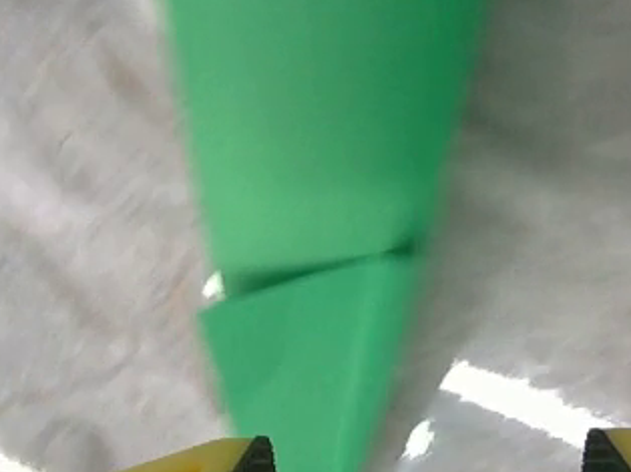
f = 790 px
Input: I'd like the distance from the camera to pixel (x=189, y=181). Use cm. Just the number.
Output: 19.3
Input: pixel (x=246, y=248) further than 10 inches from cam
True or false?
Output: false
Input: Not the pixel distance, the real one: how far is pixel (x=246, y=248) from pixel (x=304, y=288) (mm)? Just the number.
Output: 14
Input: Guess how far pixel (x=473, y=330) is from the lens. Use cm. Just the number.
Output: 16.8
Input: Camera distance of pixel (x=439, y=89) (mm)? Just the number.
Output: 147
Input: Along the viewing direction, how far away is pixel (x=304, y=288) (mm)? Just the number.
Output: 162
